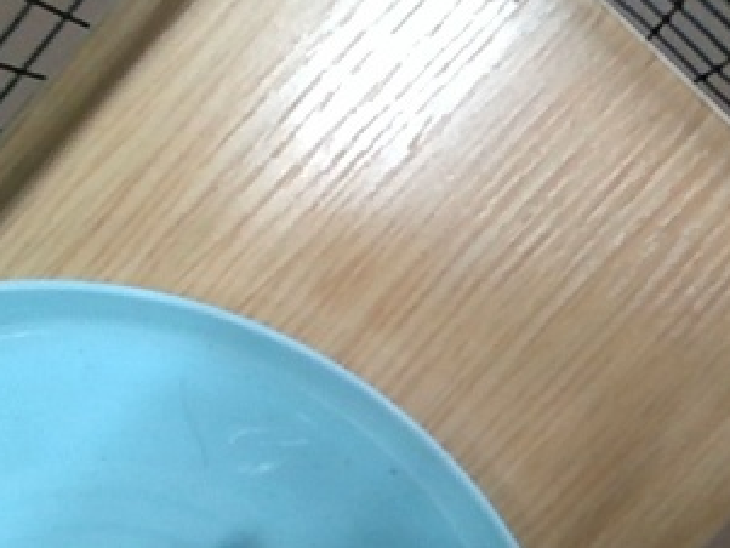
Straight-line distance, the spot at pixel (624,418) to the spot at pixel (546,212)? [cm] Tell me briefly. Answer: Roughly 4.3 centimetres.
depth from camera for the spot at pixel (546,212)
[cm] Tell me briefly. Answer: That's 17.5 centimetres.
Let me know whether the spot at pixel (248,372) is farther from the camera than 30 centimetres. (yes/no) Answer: No.
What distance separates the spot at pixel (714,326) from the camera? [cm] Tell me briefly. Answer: I'd say 17.2 centimetres.
